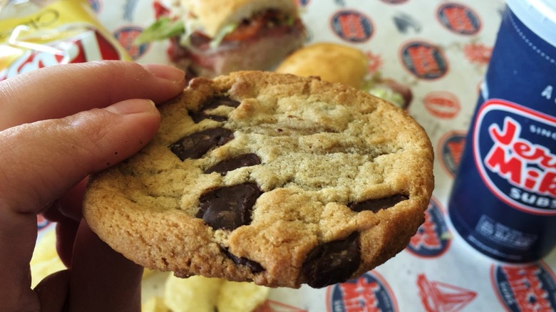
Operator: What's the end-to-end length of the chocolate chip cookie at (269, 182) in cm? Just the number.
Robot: 8.8
